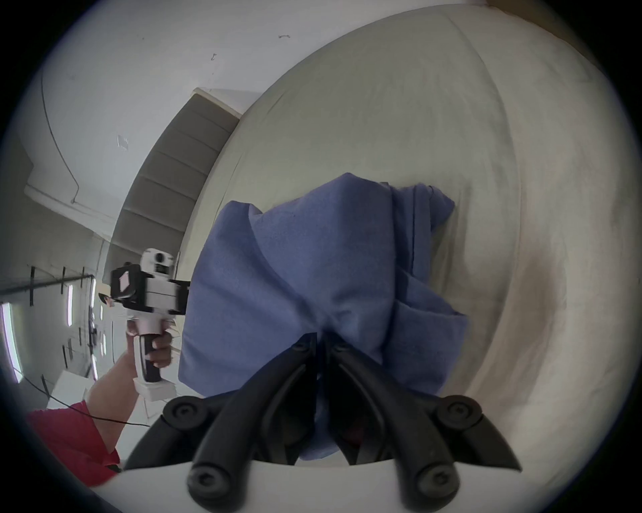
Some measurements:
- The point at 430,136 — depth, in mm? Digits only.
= 105
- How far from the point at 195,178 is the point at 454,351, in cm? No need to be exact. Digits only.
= 105
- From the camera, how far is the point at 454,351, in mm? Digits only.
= 69
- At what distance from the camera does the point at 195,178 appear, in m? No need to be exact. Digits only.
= 0.75
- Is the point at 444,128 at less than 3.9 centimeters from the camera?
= No.
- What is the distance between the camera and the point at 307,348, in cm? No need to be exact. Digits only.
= 8
